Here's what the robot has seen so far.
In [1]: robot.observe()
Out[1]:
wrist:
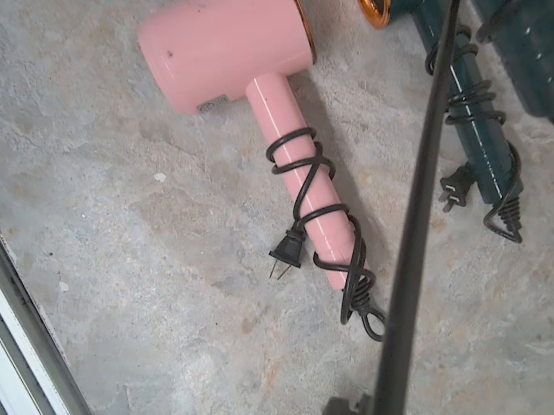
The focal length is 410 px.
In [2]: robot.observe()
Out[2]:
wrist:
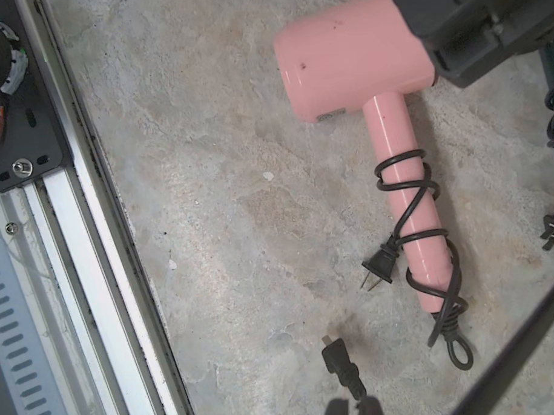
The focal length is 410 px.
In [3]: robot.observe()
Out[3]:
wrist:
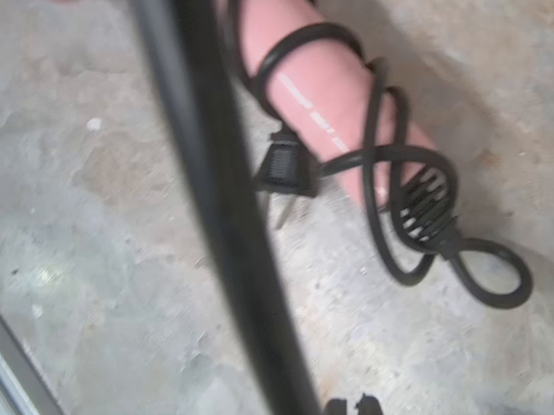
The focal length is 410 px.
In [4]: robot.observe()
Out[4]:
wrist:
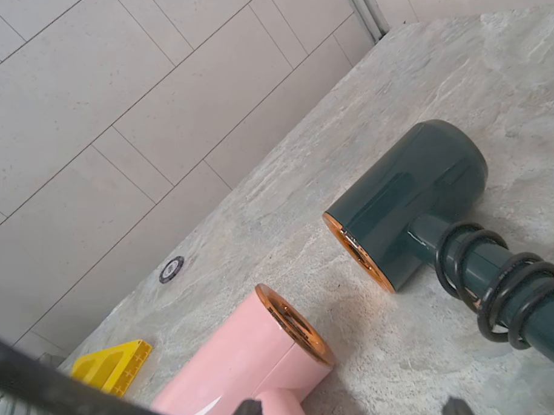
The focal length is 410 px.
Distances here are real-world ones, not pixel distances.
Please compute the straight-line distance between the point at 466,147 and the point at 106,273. Around 0.595 meters, point to point.
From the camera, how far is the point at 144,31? Maybe 0.634 meters.
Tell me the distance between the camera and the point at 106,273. 0.701 meters.
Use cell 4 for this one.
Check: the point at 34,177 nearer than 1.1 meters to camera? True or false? true
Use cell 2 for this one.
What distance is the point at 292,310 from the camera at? The point at 292,310 sits about 0.366 meters away.
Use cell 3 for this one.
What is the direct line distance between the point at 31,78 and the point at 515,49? roughly 0.263 meters
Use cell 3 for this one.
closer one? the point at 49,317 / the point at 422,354 The point at 422,354 sits closer.
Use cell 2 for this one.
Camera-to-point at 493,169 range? I'd say 0.328 meters.
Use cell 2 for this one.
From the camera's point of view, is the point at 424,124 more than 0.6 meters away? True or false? false
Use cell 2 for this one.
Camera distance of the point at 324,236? I'd say 0.359 meters.
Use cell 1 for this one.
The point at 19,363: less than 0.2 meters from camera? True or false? false
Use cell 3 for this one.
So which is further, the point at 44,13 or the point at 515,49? the point at 44,13
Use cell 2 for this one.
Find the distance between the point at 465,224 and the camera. Maybe 0.334 meters.
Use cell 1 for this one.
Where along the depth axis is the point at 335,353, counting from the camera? I'd say 0.355 meters.
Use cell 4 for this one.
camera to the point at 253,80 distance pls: I'd estimate 0.702 meters.
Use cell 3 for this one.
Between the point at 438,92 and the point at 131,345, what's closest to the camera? That's the point at 438,92.
